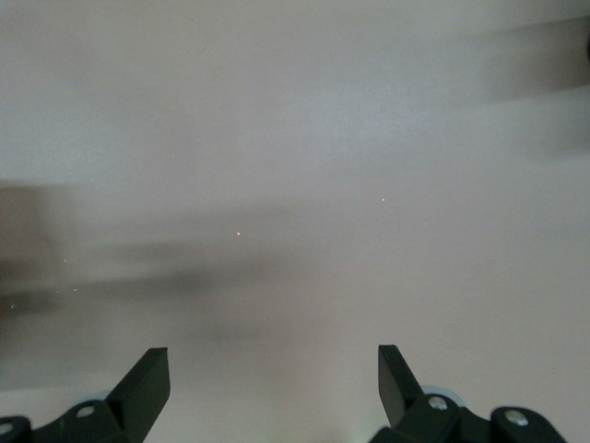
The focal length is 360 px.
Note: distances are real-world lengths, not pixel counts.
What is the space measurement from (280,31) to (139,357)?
61.3 cm

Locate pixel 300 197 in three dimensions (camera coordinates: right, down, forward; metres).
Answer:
(0.005, -0.043, 0.589)

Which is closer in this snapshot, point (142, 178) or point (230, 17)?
point (230, 17)

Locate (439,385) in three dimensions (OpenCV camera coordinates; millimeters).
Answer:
(256, 293, 639)

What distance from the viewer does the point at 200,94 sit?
0.566 metres

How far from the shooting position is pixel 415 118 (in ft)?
1.834

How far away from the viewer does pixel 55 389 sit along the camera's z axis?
0.674 meters

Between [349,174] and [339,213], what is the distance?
65 millimetres

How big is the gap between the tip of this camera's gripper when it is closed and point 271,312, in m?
0.475

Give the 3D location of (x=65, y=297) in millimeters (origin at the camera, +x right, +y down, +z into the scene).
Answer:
(-418, 135, 638)

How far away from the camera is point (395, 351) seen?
0.136 meters

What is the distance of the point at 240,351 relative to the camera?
0.643m

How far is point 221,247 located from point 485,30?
534 millimetres

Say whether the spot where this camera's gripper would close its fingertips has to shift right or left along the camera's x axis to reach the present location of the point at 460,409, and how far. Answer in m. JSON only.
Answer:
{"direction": "right", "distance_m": 0.060}

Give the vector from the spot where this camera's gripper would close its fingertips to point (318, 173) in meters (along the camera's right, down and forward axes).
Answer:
(0.045, -0.139, 0.417)

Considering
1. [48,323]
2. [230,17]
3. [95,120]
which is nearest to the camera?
[230,17]

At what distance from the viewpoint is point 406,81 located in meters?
0.550

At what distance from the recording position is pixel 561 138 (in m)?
0.554

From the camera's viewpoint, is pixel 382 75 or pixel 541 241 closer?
pixel 382 75

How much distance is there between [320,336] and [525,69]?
1.771 feet

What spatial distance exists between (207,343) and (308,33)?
54.8cm

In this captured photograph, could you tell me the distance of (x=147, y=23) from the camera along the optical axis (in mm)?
549

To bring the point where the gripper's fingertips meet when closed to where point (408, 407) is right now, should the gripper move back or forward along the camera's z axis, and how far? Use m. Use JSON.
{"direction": "back", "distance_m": 0.048}

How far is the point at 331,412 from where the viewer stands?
0.658 metres

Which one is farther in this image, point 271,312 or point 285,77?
point 271,312

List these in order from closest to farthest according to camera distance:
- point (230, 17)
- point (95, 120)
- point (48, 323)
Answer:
point (230, 17) → point (95, 120) → point (48, 323)

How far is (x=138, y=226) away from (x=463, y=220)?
1.788 feet
